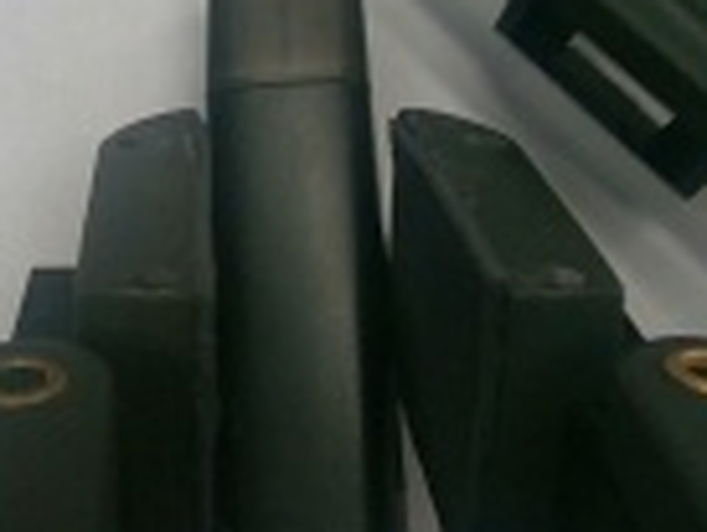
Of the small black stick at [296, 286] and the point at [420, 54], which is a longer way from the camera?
point at [420, 54]

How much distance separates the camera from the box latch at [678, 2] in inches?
3.9

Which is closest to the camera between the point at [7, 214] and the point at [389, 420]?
point at [389, 420]

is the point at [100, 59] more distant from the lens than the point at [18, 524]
yep

